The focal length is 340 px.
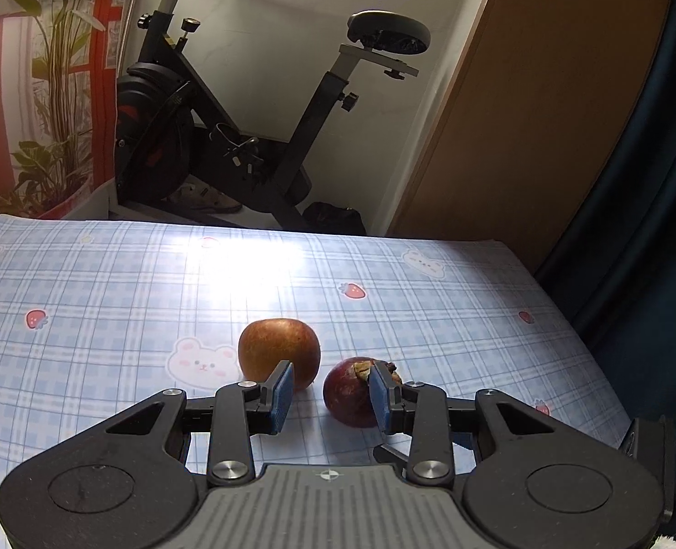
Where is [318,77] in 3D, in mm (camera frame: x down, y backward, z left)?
(-671, -1023, 63)

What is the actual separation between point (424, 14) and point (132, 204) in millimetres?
1192

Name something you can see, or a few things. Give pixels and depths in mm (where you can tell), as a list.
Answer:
- dark curtain (648, 208)
- red-brown apple (276, 351)
- blue checked tablecloth (109, 299): 287 mm
- dark purple mangosteen (349, 397): 239 mm
- brown door (543, 116): 448 mm
- exercise bike (228, 130): 761 mm

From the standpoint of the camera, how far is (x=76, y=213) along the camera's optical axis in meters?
0.771

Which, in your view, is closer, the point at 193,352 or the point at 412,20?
the point at 193,352

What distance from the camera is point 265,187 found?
3.219 feet

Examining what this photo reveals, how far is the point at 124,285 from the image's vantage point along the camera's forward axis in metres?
0.304

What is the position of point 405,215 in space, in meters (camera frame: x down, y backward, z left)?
(-0.111, -0.623, -0.125)

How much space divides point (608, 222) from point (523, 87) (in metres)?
0.291

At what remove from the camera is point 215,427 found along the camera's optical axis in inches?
2.93

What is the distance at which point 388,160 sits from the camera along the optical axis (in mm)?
1184

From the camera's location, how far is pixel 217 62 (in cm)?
101.0

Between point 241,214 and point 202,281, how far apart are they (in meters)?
0.940

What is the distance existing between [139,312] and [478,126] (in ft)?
1.789

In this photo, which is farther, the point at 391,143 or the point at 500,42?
the point at 391,143

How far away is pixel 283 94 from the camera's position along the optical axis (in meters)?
1.078

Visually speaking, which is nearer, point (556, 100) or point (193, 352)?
point (193, 352)

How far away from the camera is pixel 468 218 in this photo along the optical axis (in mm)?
597
